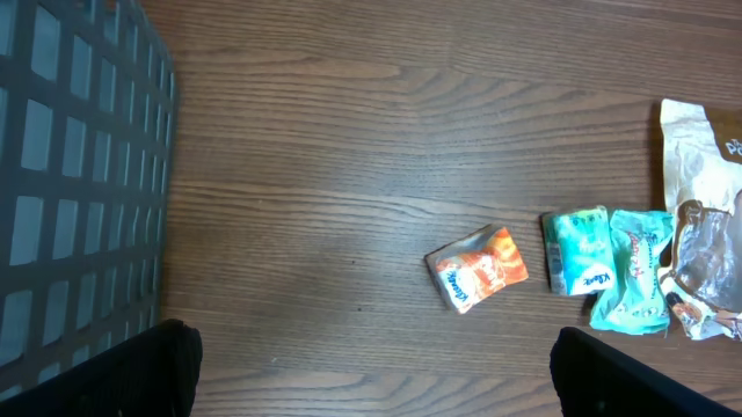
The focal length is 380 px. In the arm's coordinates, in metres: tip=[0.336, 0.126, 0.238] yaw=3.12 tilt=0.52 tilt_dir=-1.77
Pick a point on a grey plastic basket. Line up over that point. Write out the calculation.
Grey plastic basket: at (88, 92)
Spot straight below the gripper: (343, 262)
Error right in the image ≈ -0.124 m
Error up in the image ≈ 0.091 m
Image right, in the arm's axes = (cos(yaw), sin(yaw)) = (cos(3.12), sin(3.12)) = (-1.000, 0.022)
Image up, in the arm's axes = (-sin(yaw), cos(yaw)) = (-0.022, -1.000)
Move = error right · image right + error up · image up = -0.124 · (-1.000, 0.022) + 0.091 · (-0.022, -1.000) = (0.122, -0.094) m
New position = tip + move = (0.336, 0.126) + (0.122, -0.094) = (0.458, 0.032) m
Distance to move = √(0.122² + (-0.094)²) = 0.154 m
Lined up to begin with (within 0.02 m)? 0.154 ≥ 0.02, so no
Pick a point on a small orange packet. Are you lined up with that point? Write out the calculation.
Small orange packet: at (478, 264)
Spot straight below the gripper: (343, 262)
Error right in the image ≈ 0.112 m
Error up in the image ≈ 0.001 m
Image right, in the arm's axes = (cos(yaw), sin(yaw)) = (cos(3.12), sin(3.12)) = (-1.000, 0.022)
Image up, in the arm's axes = (-sin(yaw), cos(yaw)) = (-0.022, -1.000)
Move = error right · image right + error up · image up = 0.112 · (-1.000, 0.022) + 0.001 · (-0.022, -1.000) = (-0.112, 0.001) m
New position = tip + move = (0.336, 0.126) + (-0.112, 0.001) = (0.224, 0.127) m
Distance to move = √((-0.112)² + 0.001²) = 0.112 m
Lined up (within 0.02 m)? 0.112 ≥ 0.02, so no
